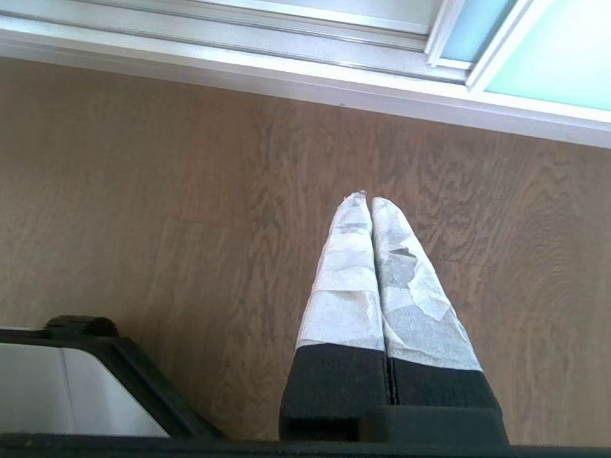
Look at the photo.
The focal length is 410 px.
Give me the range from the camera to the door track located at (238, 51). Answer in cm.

Looks like 60.3 cm.

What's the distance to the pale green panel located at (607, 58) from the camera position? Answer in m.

Around 0.440 m.

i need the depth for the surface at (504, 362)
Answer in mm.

I'd say 591 mm.

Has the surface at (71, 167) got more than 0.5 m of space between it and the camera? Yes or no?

yes

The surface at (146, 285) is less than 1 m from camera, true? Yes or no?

yes

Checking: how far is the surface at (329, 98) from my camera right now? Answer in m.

It's 0.637 m away.

